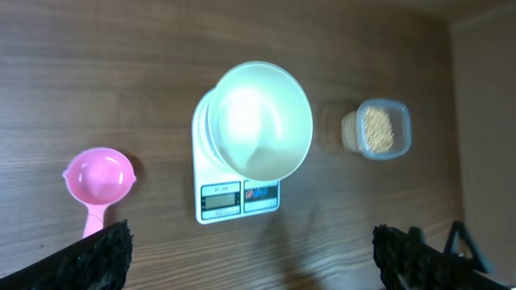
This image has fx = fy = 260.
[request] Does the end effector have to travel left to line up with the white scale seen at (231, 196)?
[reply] yes
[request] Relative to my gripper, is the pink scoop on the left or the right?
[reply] left
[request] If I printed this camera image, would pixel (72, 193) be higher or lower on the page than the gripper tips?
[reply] higher
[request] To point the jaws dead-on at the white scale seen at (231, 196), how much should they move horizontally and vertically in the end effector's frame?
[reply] left by 4.4 cm, then down by 18.8 cm
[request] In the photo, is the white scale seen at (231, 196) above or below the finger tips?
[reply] above
